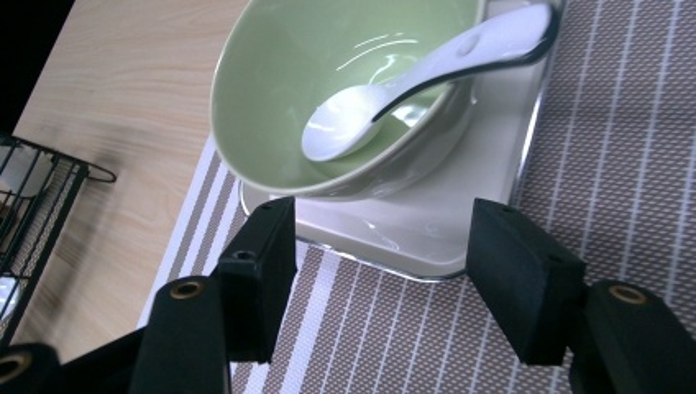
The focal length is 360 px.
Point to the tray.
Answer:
(460, 238)

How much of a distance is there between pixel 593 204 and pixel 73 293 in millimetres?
396

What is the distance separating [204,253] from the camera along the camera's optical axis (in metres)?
0.241

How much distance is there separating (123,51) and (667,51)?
0.493 meters

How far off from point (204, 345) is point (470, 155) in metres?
0.139

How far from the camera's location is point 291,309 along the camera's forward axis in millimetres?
190

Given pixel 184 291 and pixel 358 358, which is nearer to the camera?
pixel 184 291

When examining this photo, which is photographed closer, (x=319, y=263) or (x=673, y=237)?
(x=673, y=237)

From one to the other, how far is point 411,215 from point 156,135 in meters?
0.261

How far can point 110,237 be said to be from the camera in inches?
12.27

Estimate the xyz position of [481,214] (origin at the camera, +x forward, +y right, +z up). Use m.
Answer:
(0.092, 0.035, -0.005)

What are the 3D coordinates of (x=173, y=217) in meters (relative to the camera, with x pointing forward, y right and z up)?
(0.272, -0.133, -0.016)

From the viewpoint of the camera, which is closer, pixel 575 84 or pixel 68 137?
pixel 575 84

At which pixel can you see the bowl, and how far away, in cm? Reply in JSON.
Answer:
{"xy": [281, 91], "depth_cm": 18.2}

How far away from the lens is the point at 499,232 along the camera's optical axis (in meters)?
0.083

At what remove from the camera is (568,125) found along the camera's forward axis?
14.7 cm

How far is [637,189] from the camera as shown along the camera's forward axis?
129 millimetres

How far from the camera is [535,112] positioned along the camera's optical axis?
150 mm

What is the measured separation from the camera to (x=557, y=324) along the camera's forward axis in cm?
7.0

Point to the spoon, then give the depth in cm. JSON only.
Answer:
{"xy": [411, 77], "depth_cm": 11.5}
